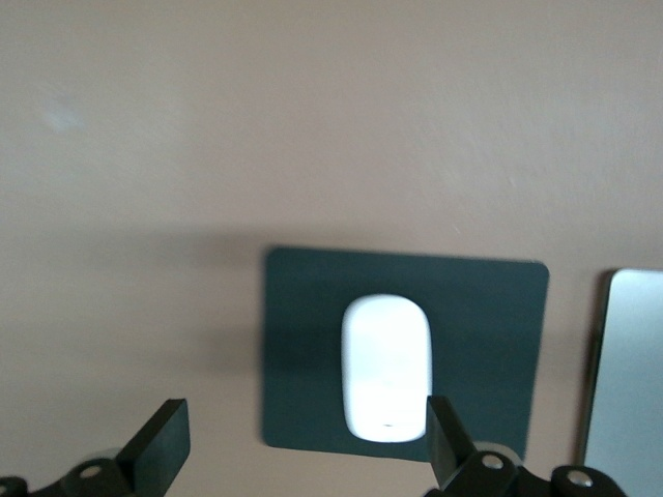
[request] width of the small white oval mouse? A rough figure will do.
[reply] 6 cm.
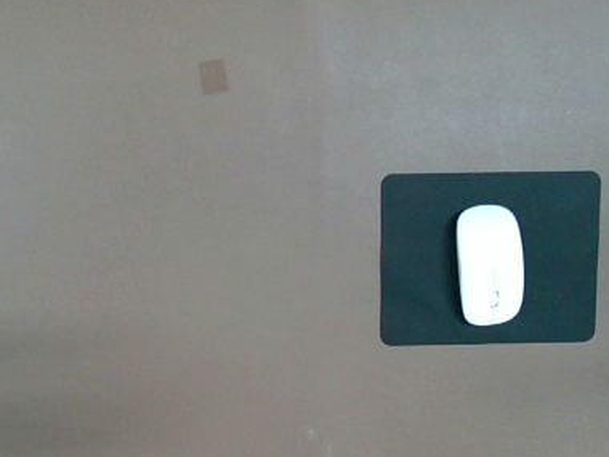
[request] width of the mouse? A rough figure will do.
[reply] 6 cm.
